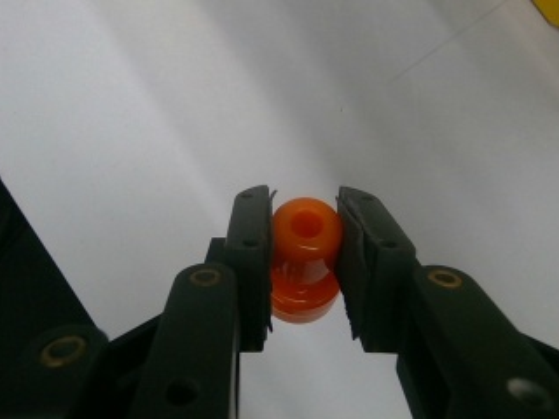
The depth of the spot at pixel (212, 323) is 6.1 centimeters.
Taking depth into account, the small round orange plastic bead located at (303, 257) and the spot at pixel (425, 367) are 3.9 centimeters apart.
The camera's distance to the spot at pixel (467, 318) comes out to 6.3 centimeters.
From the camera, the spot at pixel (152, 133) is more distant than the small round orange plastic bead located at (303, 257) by 11.5 centimeters.
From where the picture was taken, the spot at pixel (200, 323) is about 6.1 centimeters away.
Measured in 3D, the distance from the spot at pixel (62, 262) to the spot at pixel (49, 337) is 17.5 centimeters.
